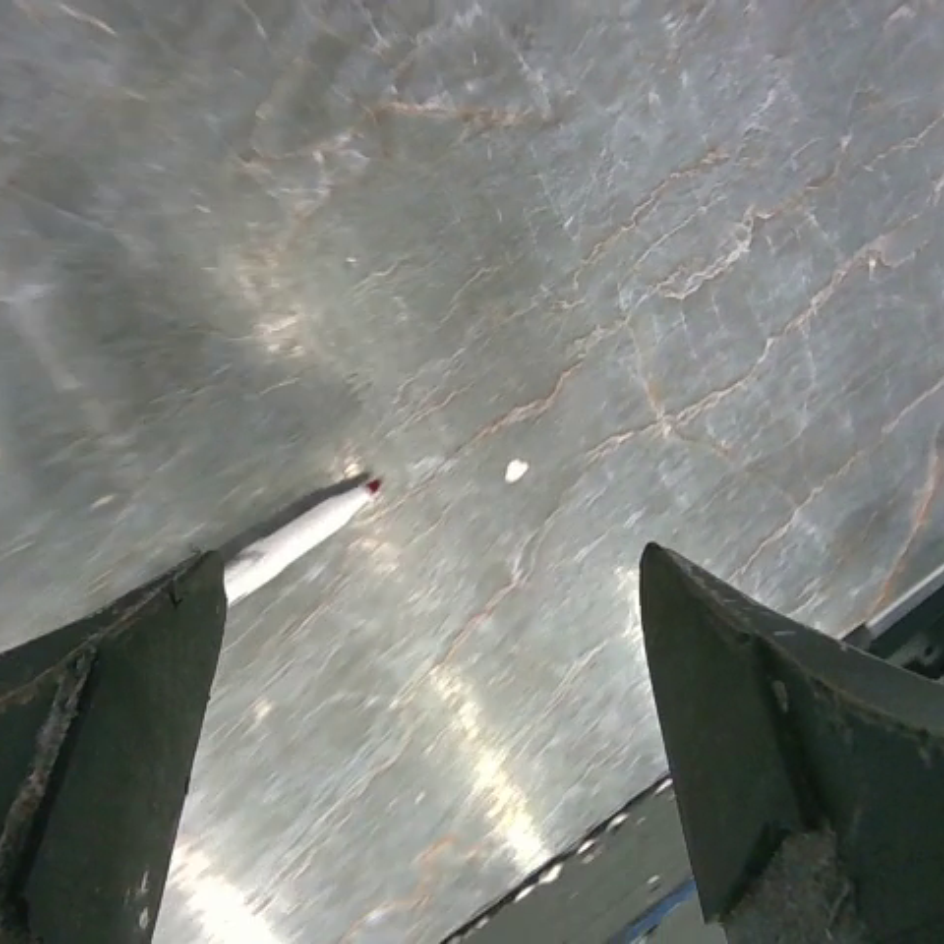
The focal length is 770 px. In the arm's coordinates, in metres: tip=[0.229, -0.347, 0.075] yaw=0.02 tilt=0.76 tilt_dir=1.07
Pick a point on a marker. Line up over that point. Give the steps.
Marker: pixel (268, 555)
Spot straight below the gripper: (329, 498)
Error right in the picture ≈ -0.017 m
Error up in the picture ≈ -0.014 m
Picture right, in the arm's axes = (cos(yaw), sin(yaw)) = (cos(0.02), sin(0.02)) = (1.000, 0.020)
Picture up, in the arm's axes = (-sin(yaw), cos(yaw)) = (-0.020, 1.000)
Move = error right · picture right + error up · picture up = -0.017 · (1.000, 0.020) + (-0.014) · (-0.020, 1.000) = (-0.017, -0.014) m
Target = tip + move = (0.229, -0.347) + (-0.017, -0.014) = (0.212, -0.361) m
Distance to move = √((-0.017)² + (-0.014)²) = 0.022 m
Lined up before moving (within 0.02 m)? 0.022 ≥ 0.02, so no
